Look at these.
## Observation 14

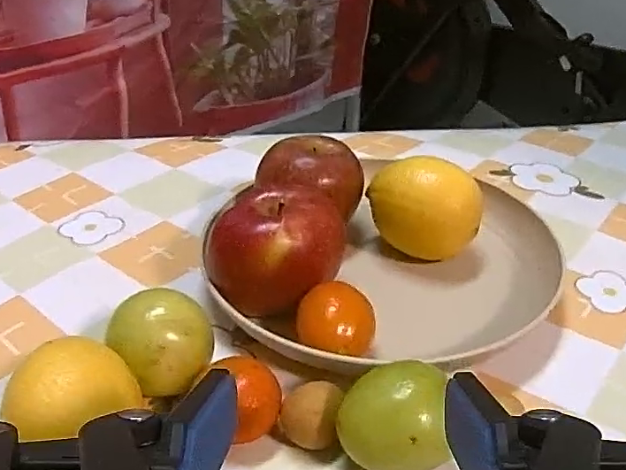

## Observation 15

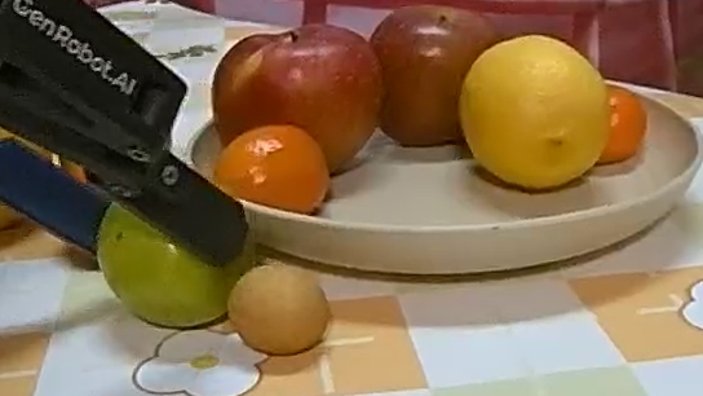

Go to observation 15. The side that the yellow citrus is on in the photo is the right.
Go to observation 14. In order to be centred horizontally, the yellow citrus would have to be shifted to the left.
